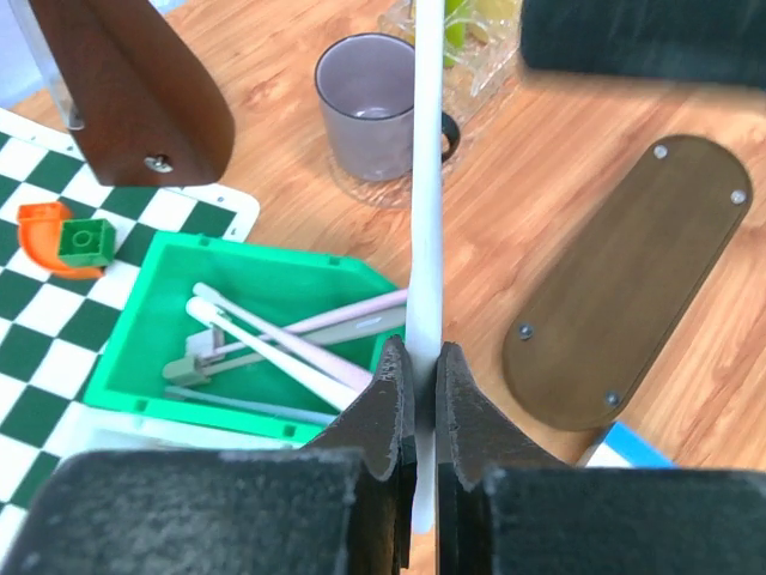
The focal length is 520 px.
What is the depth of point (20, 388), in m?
0.38
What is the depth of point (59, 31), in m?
0.32
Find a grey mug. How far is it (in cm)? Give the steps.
Pixel: (365, 65)
Endpoints: (362, 178), (365, 34)
Size in pixels = sqrt((365 - 362)**2 + (178 - 34)**2) = 144 px
Real size ~ 11.4 cm
Distance from the camera = focal length * real size / size in pixels = 520 * 11.4 / 144 = 41.2 cm
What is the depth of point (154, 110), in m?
0.38
